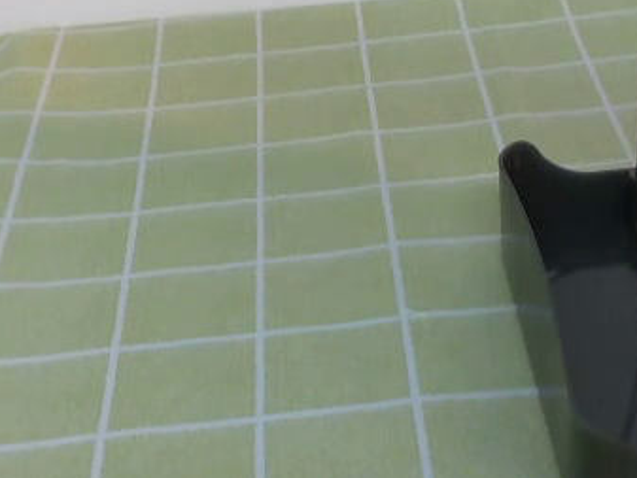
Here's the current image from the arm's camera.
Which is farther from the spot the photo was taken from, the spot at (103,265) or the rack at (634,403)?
Looks like the spot at (103,265).
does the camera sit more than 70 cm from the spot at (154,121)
Nope.
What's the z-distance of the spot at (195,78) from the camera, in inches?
22.3 in, roughly.
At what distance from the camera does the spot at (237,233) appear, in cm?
Somewhere near 45.3 cm.
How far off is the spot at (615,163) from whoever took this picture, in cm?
46.9 cm, roughly.
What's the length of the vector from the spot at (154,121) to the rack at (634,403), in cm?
I get 27.3 cm.
